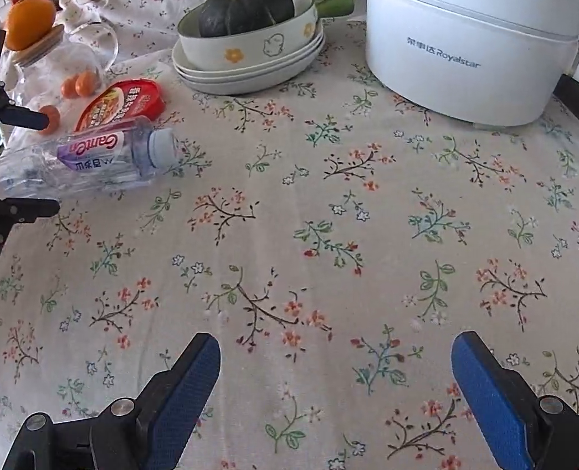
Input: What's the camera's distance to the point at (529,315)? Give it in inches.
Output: 7.1 inches from the camera.
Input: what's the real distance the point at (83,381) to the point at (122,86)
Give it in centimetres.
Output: That's roughly 34.4 centimetres.
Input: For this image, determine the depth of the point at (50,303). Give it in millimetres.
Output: That's 230 millimetres.
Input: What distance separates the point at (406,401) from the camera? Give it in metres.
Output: Looks like 0.166 metres.
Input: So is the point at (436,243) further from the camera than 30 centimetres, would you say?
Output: no
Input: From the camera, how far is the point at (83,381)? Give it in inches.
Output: The camera is 7.6 inches from the point at (83,381).
